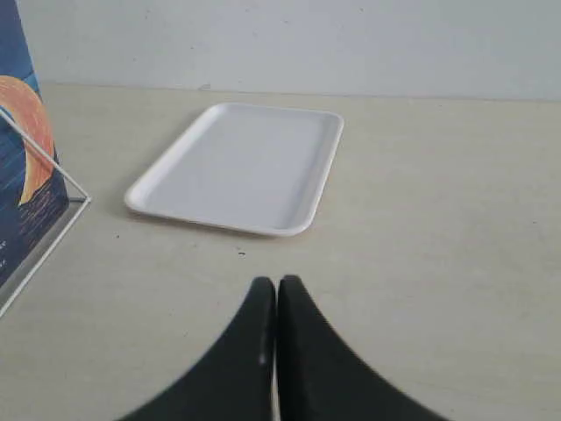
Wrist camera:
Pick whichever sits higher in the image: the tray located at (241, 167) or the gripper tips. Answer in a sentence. The tray located at (241, 167) is higher in the image.
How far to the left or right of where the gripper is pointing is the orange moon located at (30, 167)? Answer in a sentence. That's 21.3 centimetres to the left.
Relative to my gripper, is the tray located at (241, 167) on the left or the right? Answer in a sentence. I'm going with left.
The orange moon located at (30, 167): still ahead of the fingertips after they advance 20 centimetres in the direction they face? Yes
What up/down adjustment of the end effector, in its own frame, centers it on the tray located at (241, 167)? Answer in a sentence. Move the gripper 7.4 centimetres down.
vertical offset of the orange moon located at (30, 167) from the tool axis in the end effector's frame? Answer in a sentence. It's 4.0 centimetres down.
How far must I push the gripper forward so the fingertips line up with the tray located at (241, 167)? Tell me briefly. About 37.4 centimetres along the axis.
